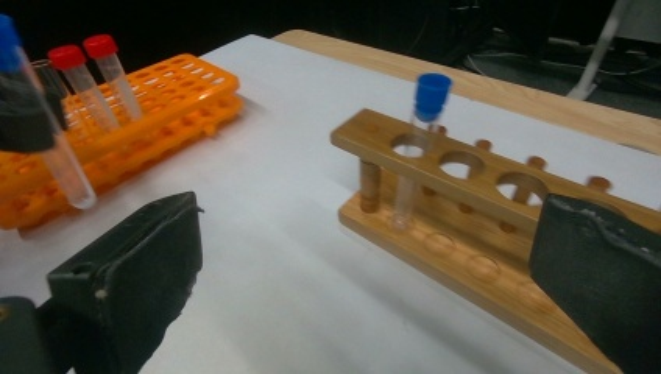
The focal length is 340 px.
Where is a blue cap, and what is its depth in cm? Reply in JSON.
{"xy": [434, 83], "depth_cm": 15.8}
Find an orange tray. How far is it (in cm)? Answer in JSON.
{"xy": [184, 89], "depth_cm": 35.0}
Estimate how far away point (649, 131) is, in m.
0.336
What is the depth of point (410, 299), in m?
0.214
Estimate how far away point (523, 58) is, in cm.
173.9
